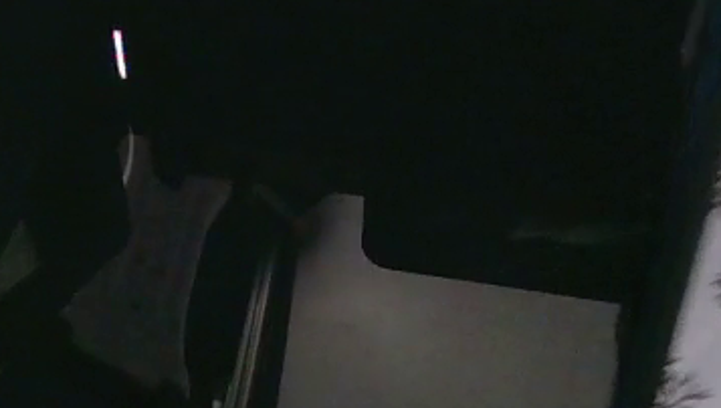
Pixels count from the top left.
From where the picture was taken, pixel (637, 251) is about 3.7 in away.
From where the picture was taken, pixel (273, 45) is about 3.3 in away.
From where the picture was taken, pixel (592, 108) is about 3.4 in away.
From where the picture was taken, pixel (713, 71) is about 3.3 in away.
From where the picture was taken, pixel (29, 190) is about 3.7 in away.
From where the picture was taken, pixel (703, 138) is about 3.4 in away.
